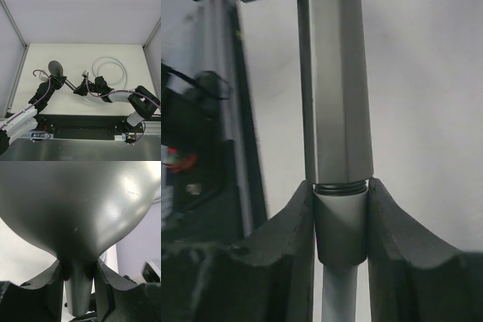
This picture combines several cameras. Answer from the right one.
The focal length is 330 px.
The handle at pixel (334,66) lies roughly five centimetres from the fingertips.
